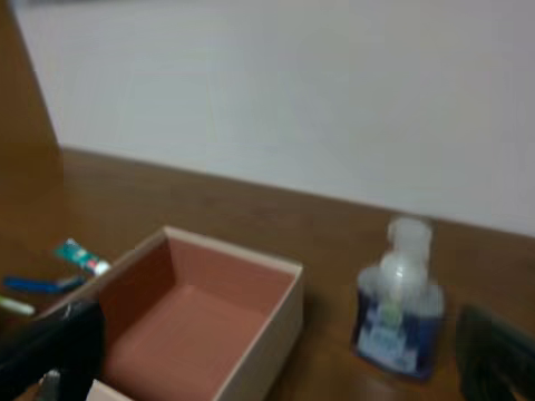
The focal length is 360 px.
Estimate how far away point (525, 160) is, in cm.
51.2
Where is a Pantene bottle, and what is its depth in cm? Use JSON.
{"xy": [400, 315], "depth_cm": 32.4}
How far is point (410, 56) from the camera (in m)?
0.52
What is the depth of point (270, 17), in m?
0.59
